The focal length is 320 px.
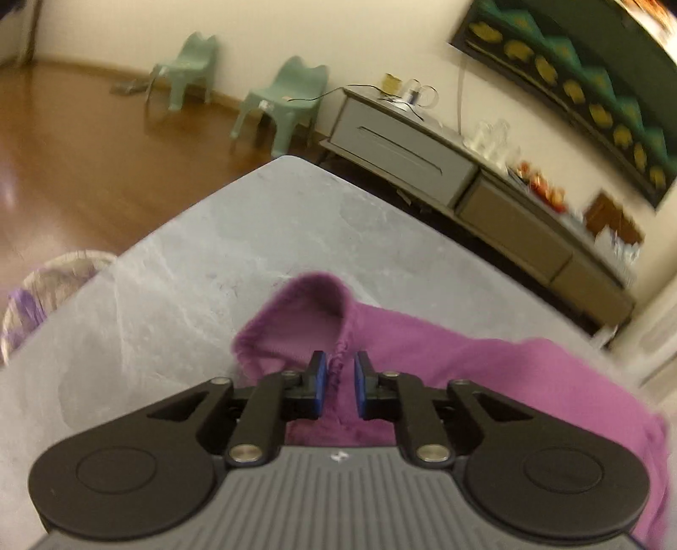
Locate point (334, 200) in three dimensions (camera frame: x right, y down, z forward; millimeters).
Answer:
(-11, -115, 403)

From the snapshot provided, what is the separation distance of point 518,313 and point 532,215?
0.948m

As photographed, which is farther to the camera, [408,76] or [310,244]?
[408,76]

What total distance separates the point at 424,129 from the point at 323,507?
130.3cm

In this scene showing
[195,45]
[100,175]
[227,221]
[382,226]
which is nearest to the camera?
[227,221]

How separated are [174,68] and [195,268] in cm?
176.1

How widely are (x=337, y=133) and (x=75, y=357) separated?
1322 millimetres

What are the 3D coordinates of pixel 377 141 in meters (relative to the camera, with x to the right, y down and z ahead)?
(0.144, -0.614, 1.216)

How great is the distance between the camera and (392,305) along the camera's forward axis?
1.030ft

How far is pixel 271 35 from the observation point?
4.200ft

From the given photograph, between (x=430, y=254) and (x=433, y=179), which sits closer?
(x=430, y=254)

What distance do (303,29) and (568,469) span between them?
183.1 centimetres

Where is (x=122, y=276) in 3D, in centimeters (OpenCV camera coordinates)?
(-17.8, -1.0, 21.0)

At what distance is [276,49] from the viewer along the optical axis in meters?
1.327

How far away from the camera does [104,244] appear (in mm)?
714

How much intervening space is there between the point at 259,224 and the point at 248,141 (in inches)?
51.58

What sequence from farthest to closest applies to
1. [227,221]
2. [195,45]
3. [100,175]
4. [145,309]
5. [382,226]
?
[195,45] > [100,175] > [382,226] > [227,221] > [145,309]

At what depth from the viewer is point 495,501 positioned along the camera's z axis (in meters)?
0.044

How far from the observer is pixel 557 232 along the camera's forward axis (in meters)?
1.110

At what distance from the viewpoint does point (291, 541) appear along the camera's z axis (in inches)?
1.59

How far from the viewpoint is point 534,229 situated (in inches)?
44.58

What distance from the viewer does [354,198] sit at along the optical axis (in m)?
0.427

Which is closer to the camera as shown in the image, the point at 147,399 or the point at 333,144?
the point at 147,399
